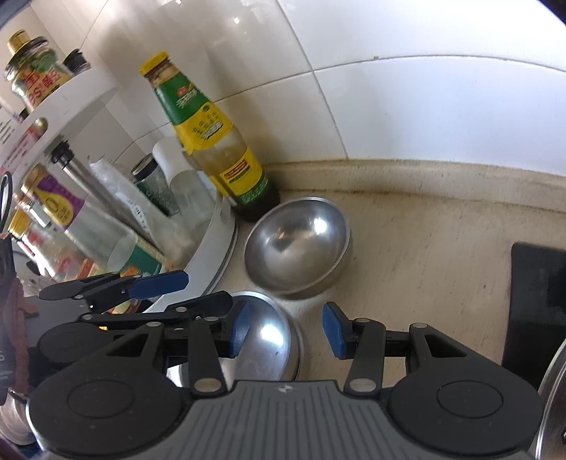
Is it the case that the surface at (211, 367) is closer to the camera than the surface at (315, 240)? yes
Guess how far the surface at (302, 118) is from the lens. 11.9 inches or so.
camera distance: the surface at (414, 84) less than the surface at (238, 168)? yes
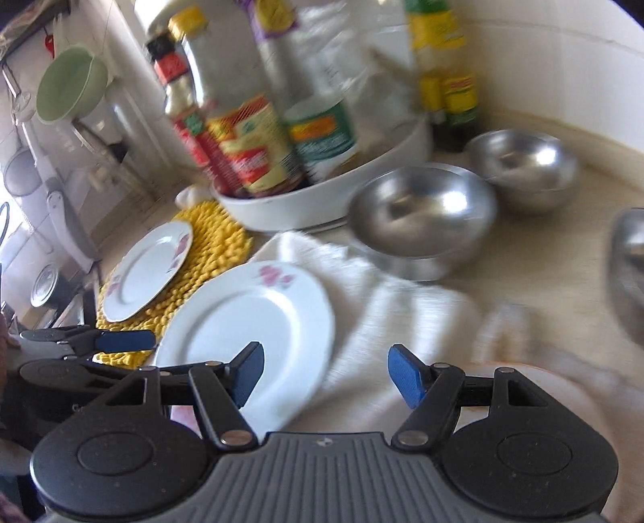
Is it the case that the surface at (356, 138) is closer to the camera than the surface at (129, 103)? yes
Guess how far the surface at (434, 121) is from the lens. 12.2 inches or so.
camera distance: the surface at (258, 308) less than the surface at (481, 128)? yes
